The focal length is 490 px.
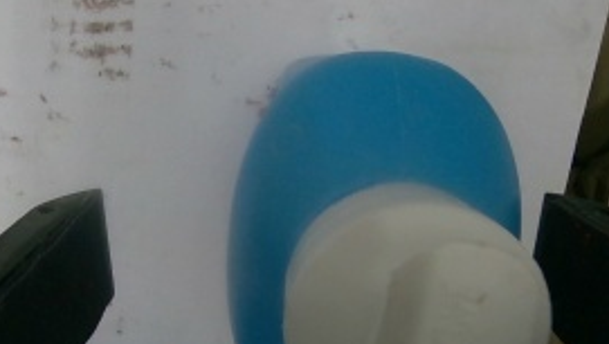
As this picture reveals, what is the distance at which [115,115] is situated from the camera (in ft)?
0.76

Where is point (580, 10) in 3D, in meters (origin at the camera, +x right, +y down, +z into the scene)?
(0.128, -0.075, 0.237)

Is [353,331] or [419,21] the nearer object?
[353,331]

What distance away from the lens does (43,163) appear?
0.23m

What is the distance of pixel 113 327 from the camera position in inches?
9.98

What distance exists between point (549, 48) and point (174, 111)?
18.1cm

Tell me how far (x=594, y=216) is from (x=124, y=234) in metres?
0.21

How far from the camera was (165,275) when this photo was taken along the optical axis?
249mm

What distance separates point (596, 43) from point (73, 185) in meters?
0.26

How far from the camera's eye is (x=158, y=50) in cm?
22.7

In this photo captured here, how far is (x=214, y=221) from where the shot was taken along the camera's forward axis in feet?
0.80

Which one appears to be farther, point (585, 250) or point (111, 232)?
point (111, 232)

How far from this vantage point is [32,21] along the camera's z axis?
221 millimetres

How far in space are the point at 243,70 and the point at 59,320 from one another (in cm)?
17.2

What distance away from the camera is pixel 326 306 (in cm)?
5.8

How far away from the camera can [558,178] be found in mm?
253

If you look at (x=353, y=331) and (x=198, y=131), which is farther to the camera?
(x=198, y=131)

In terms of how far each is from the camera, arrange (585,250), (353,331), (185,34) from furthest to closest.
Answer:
(185,34)
(585,250)
(353,331)

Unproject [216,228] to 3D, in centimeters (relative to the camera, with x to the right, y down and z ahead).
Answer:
(-4.5, 2.9, 24.6)

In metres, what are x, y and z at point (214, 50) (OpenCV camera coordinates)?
(-0.043, -0.057, 0.229)

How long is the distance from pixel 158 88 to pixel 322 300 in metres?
0.19

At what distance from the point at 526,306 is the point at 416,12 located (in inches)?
7.88

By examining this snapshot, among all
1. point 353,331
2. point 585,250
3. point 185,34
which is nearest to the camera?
point 353,331
